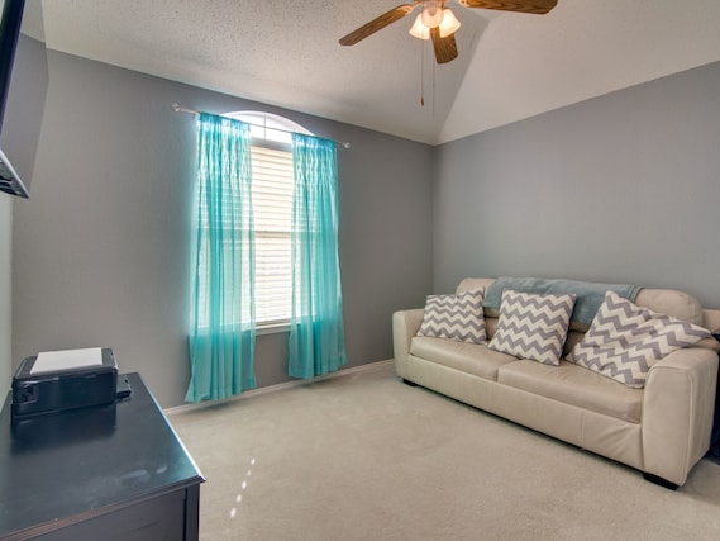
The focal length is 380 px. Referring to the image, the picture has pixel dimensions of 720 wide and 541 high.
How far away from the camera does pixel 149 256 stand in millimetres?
2746

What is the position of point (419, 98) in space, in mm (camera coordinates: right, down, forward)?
(577, -1663, 3624)

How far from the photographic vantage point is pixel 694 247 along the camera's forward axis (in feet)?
8.64

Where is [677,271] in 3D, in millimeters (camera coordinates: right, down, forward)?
(2313, 10, 2710)

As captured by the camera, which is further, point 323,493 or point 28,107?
point 28,107

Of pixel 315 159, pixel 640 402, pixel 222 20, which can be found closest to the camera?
pixel 640 402

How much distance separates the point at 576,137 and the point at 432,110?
1372 millimetres

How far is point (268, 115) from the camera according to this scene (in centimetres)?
330

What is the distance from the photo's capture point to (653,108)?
9.20ft

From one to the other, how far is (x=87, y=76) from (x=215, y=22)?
94cm

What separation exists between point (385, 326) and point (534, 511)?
2452 millimetres

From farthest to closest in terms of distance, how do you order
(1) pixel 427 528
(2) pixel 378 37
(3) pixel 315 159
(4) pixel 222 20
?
(3) pixel 315 159 → (2) pixel 378 37 → (4) pixel 222 20 → (1) pixel 427 528

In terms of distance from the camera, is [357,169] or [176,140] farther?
[357,169]

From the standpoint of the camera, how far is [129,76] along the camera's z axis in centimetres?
265

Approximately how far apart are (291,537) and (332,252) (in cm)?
234

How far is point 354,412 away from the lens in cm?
288

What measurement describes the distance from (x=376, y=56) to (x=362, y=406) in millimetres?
2810

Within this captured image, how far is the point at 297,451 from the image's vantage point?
2318mm

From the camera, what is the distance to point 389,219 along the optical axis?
4091 mm

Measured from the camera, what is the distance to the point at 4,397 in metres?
2.07

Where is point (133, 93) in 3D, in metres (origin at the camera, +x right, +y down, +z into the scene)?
(-1.60, -1.25, 2.67)

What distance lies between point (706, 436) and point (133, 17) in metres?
4.19

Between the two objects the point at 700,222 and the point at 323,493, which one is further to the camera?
the point at 700,222
